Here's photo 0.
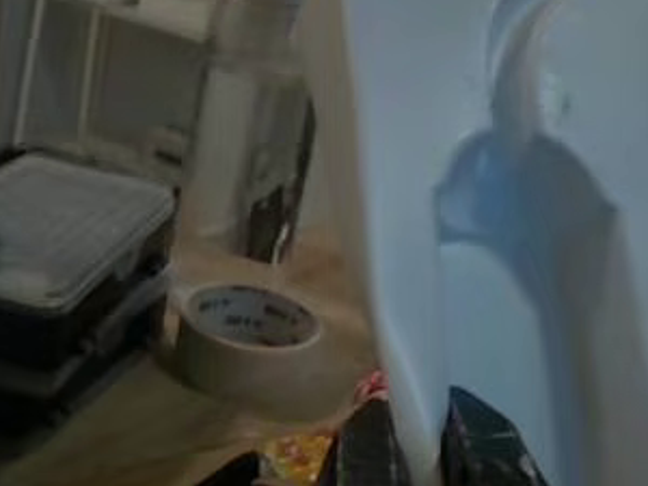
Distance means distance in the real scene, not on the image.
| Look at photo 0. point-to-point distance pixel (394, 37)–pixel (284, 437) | 33 cm |
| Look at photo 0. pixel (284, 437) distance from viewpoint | 42 cm |
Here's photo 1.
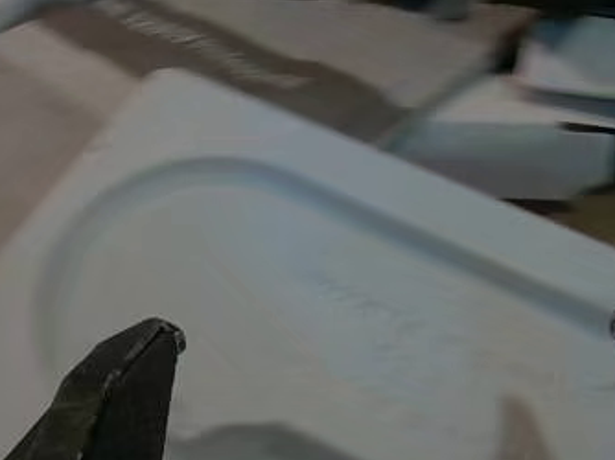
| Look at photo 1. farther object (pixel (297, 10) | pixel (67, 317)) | Pixel (297, 10) |
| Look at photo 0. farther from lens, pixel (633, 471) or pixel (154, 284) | Pixel (154, 284) |
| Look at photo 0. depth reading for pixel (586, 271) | 12 cm |
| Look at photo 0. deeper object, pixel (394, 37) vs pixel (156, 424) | Pixel (156, 424) |
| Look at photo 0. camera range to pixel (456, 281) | 11 cm |
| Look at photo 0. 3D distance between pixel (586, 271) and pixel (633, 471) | 3 cm |
